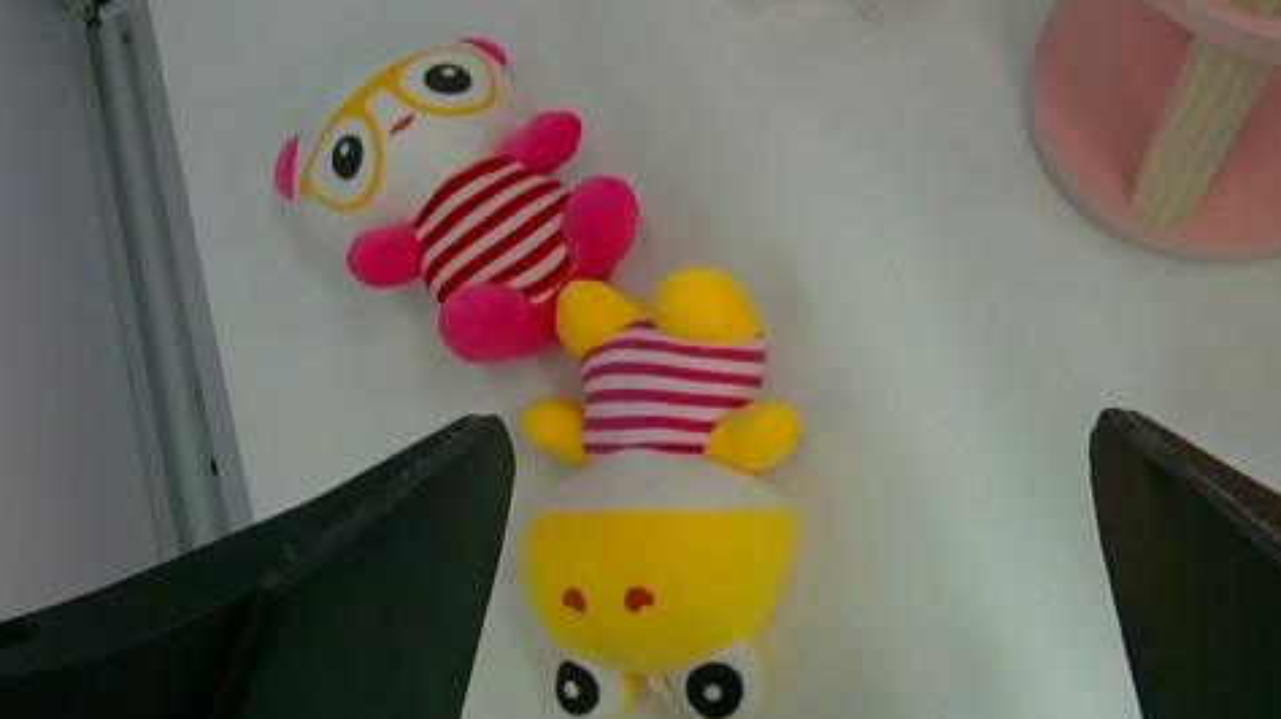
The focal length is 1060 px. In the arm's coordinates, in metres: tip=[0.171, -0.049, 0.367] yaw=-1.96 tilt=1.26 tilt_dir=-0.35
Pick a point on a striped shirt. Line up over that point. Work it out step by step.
Striped shirt: pixel (658, 390)
Where the gripper would land: (901, 645)
Offset right in the image ~ -0.099 m
Offset up in the image ~ 0.101 m
Image right, in the arm's axes = (cos(yaw), sin(yaw)) = (cos(-1.96), sin(-1.96)) = (-0.379, -0.925)
Image up, in the arm's axes = (-sin(yaw), cos(yaw)) = (0.925, -0.379)
Move = offset right * image right + offset up * image up = -0.099 * (-0.379, -0.925) + 0.101 * (0.925, -0.379) = (0.131, 0.053) m
Target = tip + move = (0.171, -0.049) + (0.131, 0.053) = (0.302, 0.004) m
Distance to move = sqrt(0.131**2 + 0.053**2) = 0.141 m
Lined up before the move (within 0.02 m)? 0.141 >= 0.02, so no
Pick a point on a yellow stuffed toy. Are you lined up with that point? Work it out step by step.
Yellow stuffed toy: pixel (658, 558)
Where the gripper would land: (901, 645)
Offset right in the image ~ -0.091 m
Offset up in the image ~ 0.027 m
Image right, in the arm's axes = (cos(yaw), sin(yaw)) = (cos(-1.96), sin(-1.96)) = (-0.379, -0.925)
Image up, in the arm's axes = (-sin(yaw), cos(yaw)) = (0.925, -0.379)
Move = offset right * image right + offset up * image up = -0.091 * (-0.379, -0.925) + 0.027 * (0.925, -0.379) = (0.059, 0.074) m
Target = tip + move = (0.171, -0.049) + (0.059, 0.074) = (0.230, 0.025) m
Distance to move = sqrt(0.059**2 + 0.074**2) = 0.095 m
Lined up (within 0.02 m)? 0.095 >= 0.02, so no
